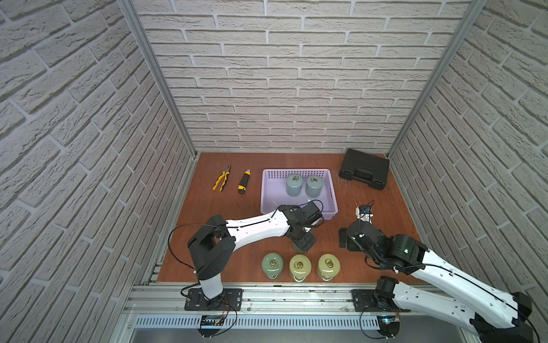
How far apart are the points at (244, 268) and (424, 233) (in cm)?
84.3
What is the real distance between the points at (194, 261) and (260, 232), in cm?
16.2
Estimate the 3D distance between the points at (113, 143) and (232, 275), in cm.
62.6
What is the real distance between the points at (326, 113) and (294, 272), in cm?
76.1
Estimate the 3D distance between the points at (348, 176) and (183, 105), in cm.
90.7
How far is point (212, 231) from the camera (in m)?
0.470
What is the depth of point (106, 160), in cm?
64.0
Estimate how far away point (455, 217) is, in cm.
80.1
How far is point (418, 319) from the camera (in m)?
0.723
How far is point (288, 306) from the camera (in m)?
0.749
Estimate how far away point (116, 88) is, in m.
0.678
